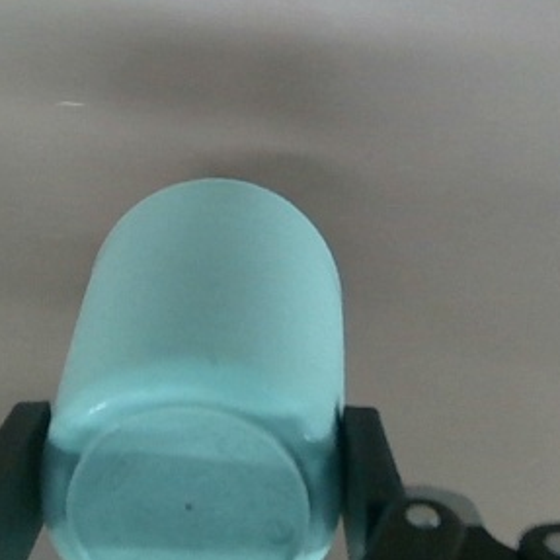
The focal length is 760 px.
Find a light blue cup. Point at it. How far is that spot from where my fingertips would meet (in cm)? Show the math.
Where the fingertips would meet: at (201, 443), depth ≈ 16.4 cm
Light blue cup: at (192, 486), depth ≈ 13.6 cm
Ahead = object depth − fingertip depth = 13.6 − 16.4 = -2.8 cm
Right of the fingertips ≈ 0.0 cm
Down from the fingertips ≈ -0.2 cm
Total distance = √(ahead² + right² + down²) = √((-2.8)² + 0.0² + (-0.2)²) = 2.8 cm
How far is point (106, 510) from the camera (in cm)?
13.7
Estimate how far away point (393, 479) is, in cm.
12.6
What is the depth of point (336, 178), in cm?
31.2
